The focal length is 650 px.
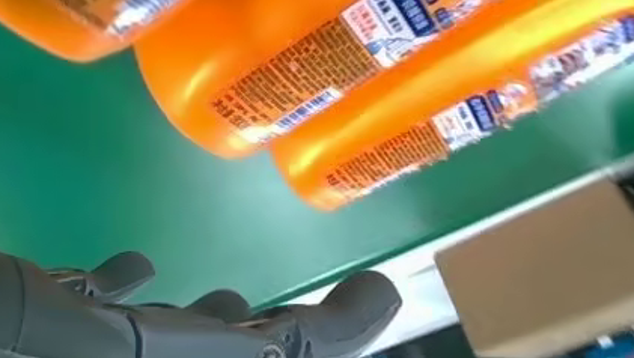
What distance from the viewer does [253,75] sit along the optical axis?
10.18 inches

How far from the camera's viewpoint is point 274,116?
0.934 feet

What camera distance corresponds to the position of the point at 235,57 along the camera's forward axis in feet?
0.824

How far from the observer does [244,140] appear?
295mm

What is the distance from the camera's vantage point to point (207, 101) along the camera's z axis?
268 mm
